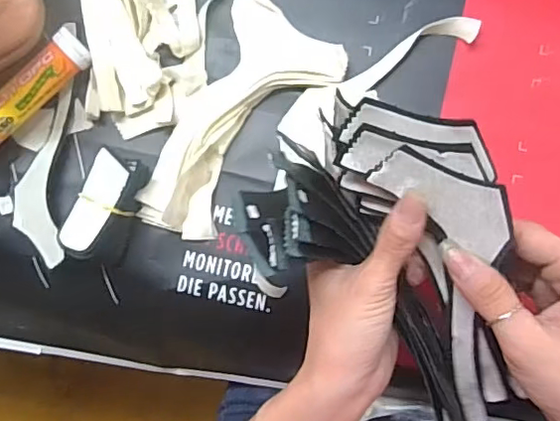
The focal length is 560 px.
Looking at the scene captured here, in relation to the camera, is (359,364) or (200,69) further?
(200,69)

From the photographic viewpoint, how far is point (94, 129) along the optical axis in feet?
1.404

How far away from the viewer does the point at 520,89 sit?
402 millimetres

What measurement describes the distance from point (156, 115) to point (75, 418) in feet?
3.030

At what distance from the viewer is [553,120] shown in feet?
1.316

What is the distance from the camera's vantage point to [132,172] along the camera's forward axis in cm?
38.7

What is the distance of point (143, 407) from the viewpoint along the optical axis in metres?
1.111

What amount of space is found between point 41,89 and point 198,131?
118mm

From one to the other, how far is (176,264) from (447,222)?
8.16 inches

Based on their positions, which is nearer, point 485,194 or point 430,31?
point 485,194

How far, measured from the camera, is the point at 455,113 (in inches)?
15.84

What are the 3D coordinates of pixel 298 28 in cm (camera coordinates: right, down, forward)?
(1.4, -13.6, 41.9)

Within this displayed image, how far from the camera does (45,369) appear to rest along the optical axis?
1.131m

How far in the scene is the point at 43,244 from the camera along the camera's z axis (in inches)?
16.14

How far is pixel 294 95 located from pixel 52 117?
0.187 metres

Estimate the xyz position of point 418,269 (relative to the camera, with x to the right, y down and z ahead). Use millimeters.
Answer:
(82, 35, 329)

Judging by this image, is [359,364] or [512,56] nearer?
[359,364]

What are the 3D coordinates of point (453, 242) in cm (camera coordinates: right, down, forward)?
(9.1, 1.7, 29.3)

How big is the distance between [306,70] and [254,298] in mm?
168

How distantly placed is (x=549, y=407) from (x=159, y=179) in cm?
28.6

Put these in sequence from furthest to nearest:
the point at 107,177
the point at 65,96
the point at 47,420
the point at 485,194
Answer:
the point at 47,420 → the point at 65,96 → the point at 107,177 → the point at 485,194

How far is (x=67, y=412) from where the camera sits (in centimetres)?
112.6

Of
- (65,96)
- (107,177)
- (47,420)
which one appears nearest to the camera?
(107,177)
